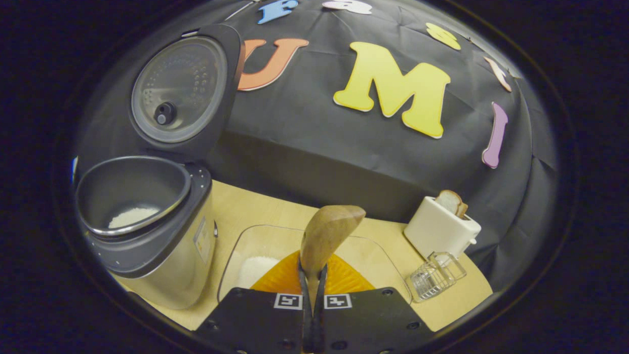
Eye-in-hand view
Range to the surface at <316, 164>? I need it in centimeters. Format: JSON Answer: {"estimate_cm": 48.5}
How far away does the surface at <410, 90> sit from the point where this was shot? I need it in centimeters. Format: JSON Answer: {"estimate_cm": 38.8}
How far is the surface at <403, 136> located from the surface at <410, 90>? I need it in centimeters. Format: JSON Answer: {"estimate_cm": 17.9}
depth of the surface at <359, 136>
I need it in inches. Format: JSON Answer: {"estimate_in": 17.8}
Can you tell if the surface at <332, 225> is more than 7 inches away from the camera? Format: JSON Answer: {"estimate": false}
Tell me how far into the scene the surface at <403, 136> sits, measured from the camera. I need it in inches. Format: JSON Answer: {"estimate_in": 17.0}
